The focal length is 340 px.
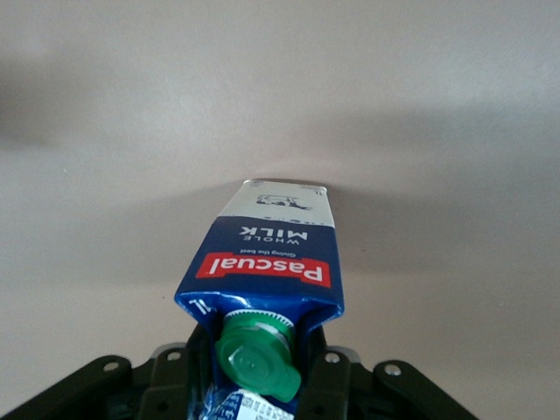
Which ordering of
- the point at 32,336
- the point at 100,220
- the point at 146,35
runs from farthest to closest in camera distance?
1. the point at 32,336
2. the point at 100,220
3. the point at 146,35

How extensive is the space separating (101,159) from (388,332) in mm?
340

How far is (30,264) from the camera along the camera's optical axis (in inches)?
14.11

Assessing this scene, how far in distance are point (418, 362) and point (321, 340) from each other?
11.57 inches

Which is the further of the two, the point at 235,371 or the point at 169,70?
the point at 169,70

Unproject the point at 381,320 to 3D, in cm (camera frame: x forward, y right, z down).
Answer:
(35.7, 10.5, 11.3)

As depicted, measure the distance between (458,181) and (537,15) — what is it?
145 mm

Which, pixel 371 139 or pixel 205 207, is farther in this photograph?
pixel 205 207

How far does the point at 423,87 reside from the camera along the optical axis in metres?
0.295

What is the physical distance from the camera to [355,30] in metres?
0.286

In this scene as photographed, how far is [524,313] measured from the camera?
1.138ft

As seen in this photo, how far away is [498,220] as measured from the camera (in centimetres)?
32.3

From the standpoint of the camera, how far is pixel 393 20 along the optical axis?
0.926ft

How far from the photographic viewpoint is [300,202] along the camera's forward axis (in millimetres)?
231

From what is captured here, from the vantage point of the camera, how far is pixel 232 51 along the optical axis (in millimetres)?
295

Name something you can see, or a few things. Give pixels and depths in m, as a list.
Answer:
- milk [268,263]: 0.145 m

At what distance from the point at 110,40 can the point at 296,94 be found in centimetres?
17.0

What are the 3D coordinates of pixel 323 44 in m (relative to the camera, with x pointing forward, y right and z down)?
(0.290, 0.035, -0.146)
